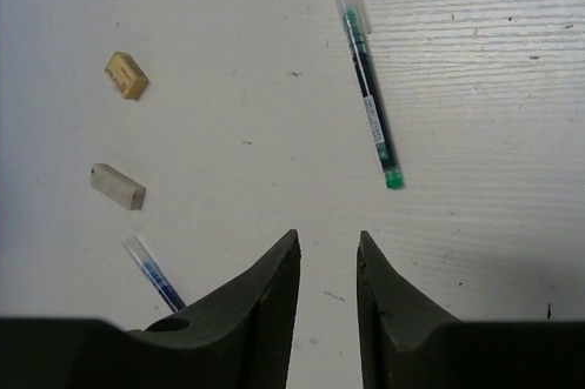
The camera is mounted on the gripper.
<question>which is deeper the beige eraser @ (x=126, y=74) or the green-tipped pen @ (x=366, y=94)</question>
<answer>The beige eraser</answer>
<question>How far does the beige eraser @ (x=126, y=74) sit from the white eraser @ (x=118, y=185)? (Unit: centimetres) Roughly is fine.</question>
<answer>9 cm</answer>
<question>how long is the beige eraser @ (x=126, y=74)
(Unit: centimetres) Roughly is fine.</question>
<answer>4 cm</answer>
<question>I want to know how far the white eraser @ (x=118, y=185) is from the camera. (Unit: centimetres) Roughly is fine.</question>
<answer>39 cm</answer>
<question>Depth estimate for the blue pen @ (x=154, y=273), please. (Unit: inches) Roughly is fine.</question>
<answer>15 in</answer>
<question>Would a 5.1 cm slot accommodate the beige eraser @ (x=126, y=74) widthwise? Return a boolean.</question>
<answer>True</answer>
